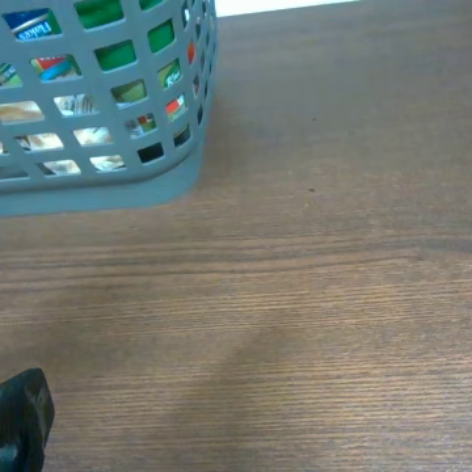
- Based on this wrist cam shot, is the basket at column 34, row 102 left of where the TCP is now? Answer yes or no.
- yes
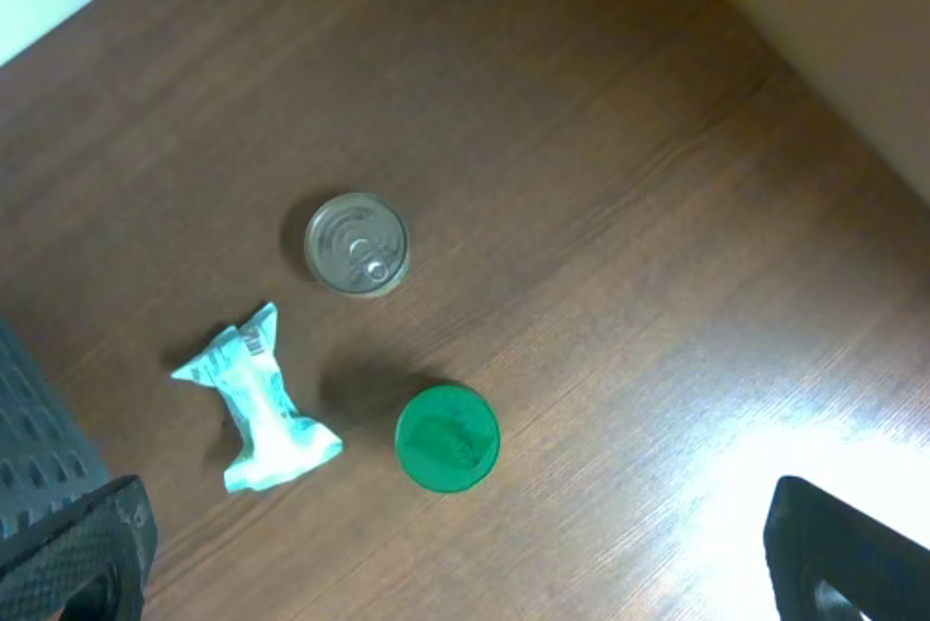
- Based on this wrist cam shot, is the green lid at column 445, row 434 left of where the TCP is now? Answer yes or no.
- yes
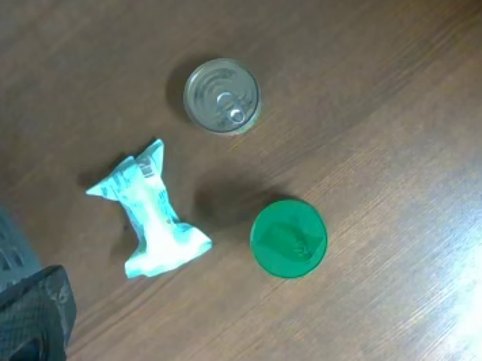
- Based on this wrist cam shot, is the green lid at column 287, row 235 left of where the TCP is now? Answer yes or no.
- yes
